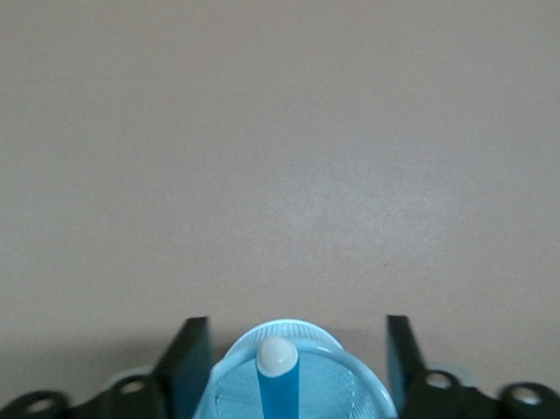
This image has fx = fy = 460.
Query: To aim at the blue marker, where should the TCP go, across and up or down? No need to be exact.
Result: Needs 1 cm left and 4 cm down to point at the blue marker.
